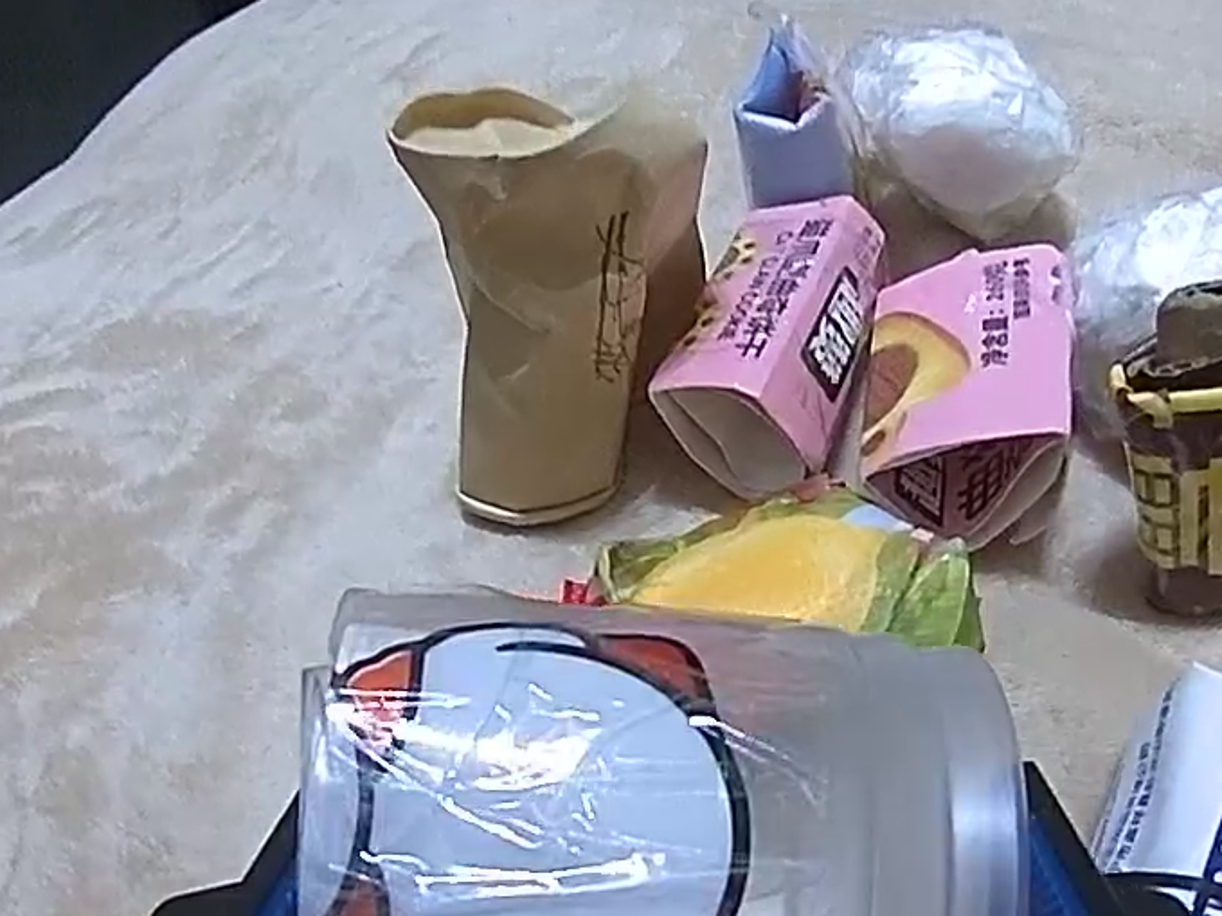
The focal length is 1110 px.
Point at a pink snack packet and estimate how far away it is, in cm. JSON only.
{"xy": [758, 382], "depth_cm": 19.7}
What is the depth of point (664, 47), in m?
0.333
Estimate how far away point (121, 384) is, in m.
0.295
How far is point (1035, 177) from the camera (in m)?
0.229
